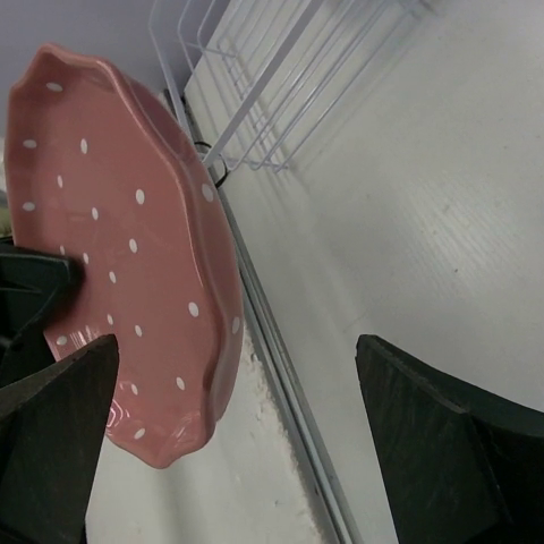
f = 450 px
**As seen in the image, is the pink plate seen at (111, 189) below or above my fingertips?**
above

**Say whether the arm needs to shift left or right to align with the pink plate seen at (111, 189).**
left

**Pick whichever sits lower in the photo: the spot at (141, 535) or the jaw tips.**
the spot at (141, 535)

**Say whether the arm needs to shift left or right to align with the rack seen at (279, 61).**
right

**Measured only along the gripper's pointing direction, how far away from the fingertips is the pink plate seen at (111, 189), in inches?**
about 3.7 inches

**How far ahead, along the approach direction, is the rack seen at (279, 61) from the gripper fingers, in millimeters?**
about 289 millimeters

